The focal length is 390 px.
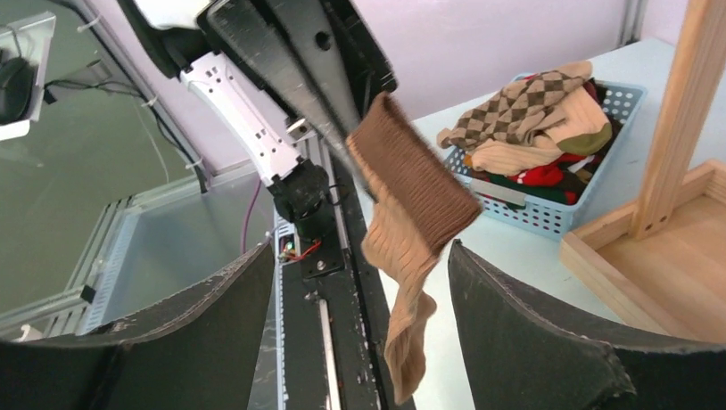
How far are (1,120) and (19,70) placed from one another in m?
0.076

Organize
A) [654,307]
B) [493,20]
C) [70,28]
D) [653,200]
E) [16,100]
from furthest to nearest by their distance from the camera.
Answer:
[493,20] > [70,28] > [16,100] > [653,200] > [654,307]

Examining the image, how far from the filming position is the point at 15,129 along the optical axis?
1.732 feet

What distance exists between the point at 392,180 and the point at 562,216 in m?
0.424

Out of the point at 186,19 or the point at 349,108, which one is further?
the point at 186,19

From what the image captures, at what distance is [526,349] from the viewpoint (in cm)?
7.7

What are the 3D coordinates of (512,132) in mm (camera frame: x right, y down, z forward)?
(216, -105, 554)

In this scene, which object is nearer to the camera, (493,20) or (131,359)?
(131,359)

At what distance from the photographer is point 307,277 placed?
0.612 m

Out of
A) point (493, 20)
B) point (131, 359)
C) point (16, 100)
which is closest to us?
point (131, 359)

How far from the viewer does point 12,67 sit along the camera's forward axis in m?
0.543

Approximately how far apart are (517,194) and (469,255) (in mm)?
425

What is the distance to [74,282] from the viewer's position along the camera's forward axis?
0.780 m

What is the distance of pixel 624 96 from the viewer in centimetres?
60.9

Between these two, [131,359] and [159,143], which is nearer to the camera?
[131,359]

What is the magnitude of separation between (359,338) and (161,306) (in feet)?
1.525

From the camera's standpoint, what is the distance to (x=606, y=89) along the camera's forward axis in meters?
0.613

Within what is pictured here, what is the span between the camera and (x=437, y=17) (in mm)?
783

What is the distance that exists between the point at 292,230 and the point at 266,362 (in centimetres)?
24.8

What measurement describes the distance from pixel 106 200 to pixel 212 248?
0.407 metres

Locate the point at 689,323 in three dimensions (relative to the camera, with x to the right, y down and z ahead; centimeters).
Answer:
(36.0, 13.0, 41.6)

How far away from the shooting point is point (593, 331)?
6.9 centimetres

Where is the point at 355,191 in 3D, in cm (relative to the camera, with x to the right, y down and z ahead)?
(-1.5, -2.6, 74.2)
